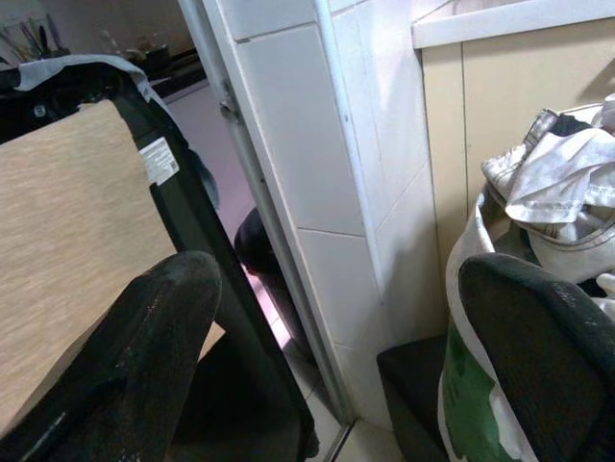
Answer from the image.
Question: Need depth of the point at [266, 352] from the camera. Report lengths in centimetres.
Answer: 75.6

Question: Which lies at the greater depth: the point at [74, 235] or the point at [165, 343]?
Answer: point at [74, 235]

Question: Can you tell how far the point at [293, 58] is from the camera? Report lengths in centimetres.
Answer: 45.6

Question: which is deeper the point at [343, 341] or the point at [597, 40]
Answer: point at [343, 341]

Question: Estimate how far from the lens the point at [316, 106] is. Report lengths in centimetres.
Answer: 47.8

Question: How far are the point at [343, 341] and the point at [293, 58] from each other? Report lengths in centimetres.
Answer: 53.6

